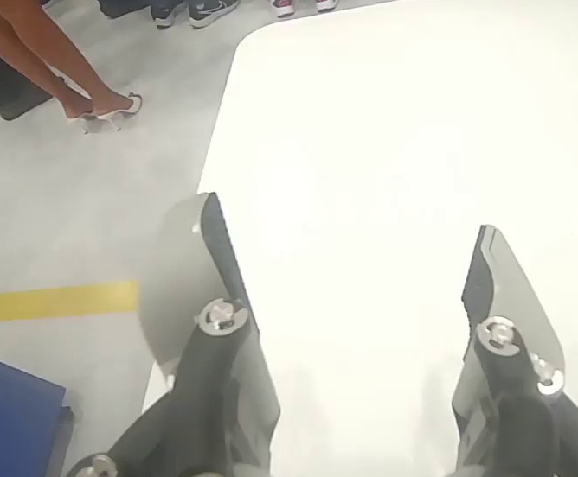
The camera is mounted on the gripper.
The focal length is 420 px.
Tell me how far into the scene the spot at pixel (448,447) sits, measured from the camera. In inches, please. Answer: 8.3
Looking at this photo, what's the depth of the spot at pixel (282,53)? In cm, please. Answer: 49.4
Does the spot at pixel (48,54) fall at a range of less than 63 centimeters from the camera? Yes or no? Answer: no
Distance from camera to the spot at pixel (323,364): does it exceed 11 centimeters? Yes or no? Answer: yes
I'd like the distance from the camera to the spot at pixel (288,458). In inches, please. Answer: 9.3
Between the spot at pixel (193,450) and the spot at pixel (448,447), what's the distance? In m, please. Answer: 0.188
